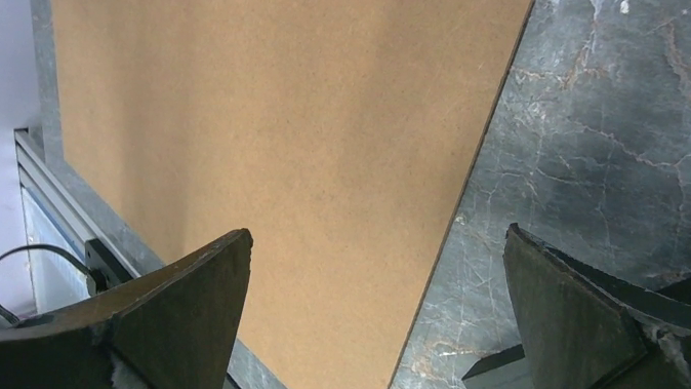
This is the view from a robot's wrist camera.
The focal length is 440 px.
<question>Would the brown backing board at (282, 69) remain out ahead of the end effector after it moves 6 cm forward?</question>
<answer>yes</answer>
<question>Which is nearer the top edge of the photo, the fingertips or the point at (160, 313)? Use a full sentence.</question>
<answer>The fingertips are closer to the top edge than the point at (160, 313).</answer>
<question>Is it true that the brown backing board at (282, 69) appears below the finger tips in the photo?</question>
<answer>No.</answer>
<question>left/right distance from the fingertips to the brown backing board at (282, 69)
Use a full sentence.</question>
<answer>With respect to the gripper tips, the lateral displacement of the brown backing board at (282, 69) is 4.7 cm to the left.</answer>
